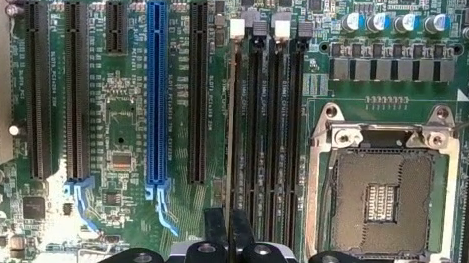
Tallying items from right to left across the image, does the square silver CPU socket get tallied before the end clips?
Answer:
Yes.
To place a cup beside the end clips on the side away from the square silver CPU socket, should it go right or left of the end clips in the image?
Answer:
Left.
